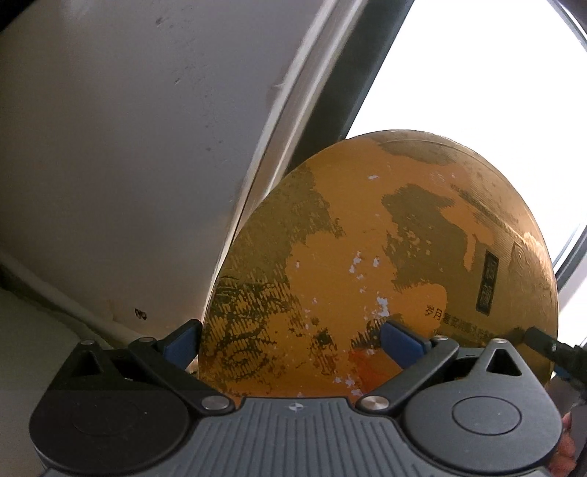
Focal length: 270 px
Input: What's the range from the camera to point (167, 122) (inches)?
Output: 6.1 inches.
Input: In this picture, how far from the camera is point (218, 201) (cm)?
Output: Roughly 17.9 centimetres from the viewpoint.
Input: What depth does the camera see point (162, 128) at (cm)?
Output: 15.6 centimetres from the camera.
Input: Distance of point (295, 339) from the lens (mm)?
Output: Close to 132 millimetres.
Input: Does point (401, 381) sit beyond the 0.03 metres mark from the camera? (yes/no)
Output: Yes
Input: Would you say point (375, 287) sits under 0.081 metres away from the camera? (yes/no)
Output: No
